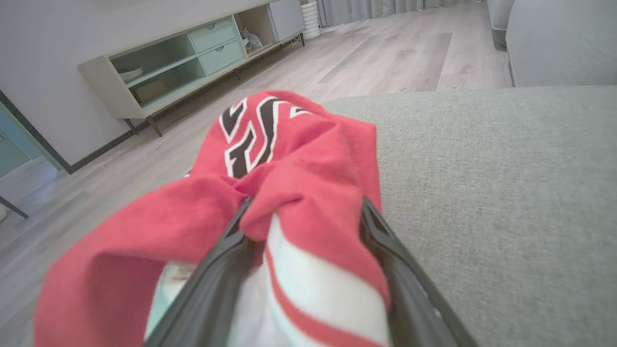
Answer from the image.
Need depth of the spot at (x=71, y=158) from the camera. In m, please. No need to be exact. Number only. 1.4
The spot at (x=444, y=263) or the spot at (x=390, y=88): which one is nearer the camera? spot at (x=444, y=263)
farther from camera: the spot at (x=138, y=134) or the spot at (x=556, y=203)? spot at (x=138, y=134)
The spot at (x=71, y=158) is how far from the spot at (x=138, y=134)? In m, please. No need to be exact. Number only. 0.4
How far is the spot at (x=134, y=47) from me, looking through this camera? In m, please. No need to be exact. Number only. 1.3
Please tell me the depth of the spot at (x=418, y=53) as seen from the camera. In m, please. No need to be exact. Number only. 1.6
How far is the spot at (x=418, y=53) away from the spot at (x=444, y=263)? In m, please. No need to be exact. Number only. 1.8
